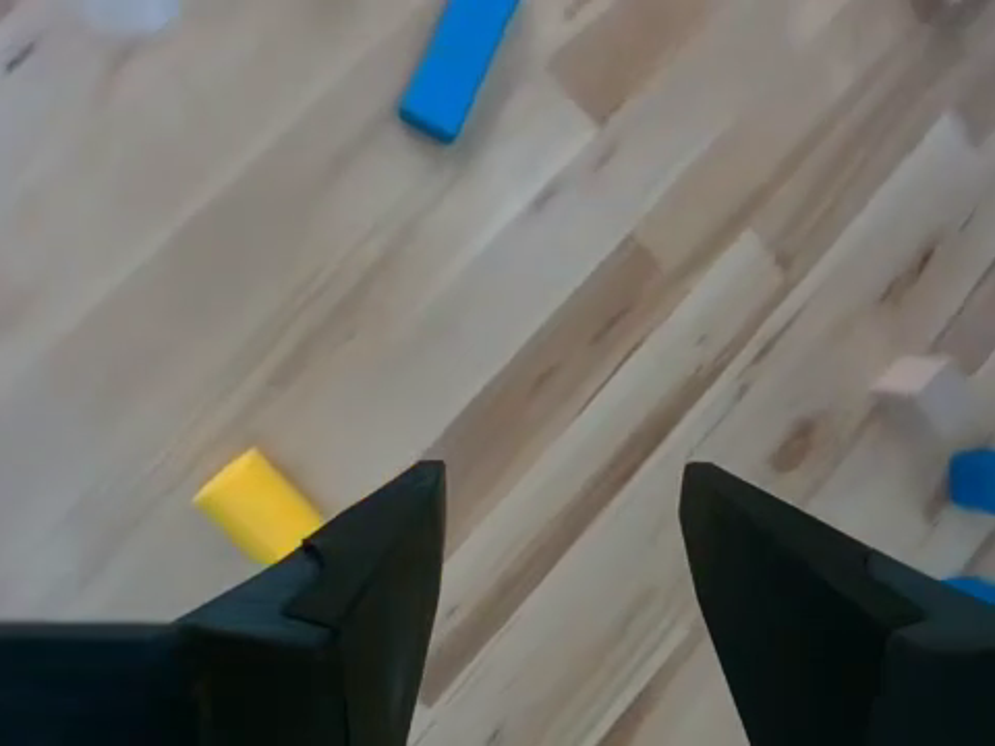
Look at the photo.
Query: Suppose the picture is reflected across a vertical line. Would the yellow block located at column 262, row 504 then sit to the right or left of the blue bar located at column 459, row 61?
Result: right
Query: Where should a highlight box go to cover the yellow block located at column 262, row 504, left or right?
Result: left
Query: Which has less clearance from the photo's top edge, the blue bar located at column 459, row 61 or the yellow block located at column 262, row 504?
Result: the blue bar
